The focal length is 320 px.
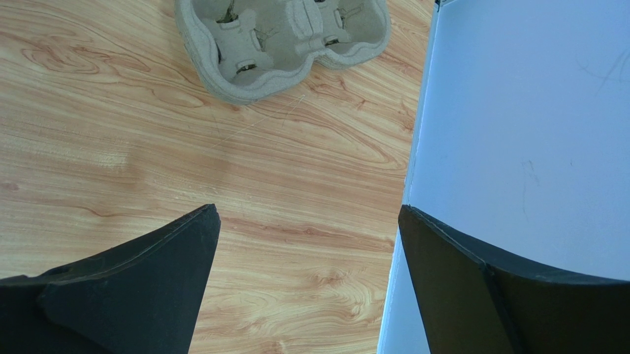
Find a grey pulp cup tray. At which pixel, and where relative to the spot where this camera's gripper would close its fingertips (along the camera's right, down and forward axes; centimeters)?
(284,37), offset (-2.3, -14.3, 13.8)

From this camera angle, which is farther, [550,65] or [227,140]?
[550,65]

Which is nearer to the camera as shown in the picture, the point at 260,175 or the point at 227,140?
the point at 227,140

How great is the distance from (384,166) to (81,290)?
1.309 feet

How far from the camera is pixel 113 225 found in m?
0.263

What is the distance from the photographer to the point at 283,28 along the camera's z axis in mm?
284

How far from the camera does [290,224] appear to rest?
13.95 inches

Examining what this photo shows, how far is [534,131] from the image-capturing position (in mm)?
390

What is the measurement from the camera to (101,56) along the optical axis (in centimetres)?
25.5

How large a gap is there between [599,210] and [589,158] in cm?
5.7

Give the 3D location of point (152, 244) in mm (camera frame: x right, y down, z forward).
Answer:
(-48, 21, 96)

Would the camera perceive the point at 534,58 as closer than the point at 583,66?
No

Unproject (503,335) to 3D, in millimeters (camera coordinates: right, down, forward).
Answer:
(43, 35, 70)

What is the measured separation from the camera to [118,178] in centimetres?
26.4

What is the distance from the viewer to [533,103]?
1.305ft

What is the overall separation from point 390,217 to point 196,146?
0.272 m

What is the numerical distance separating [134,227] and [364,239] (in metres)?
0.267

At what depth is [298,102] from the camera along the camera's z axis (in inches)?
13.97
